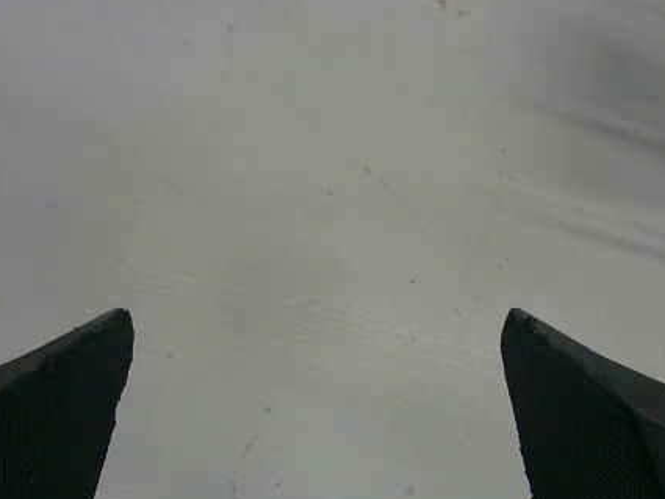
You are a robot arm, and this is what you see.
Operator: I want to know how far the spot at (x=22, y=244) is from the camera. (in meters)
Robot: Close to 0.338 meters.
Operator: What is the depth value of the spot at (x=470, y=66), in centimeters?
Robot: About 40.1 centimeters.
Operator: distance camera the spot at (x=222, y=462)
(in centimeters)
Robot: It's 32.8 centimeters away.
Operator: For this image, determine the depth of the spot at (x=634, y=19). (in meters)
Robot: Approximately 0.429 meters.
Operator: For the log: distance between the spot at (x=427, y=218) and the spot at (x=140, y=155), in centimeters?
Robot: I get 17.5 centimeters.
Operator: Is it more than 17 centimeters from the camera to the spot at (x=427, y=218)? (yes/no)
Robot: Yes.
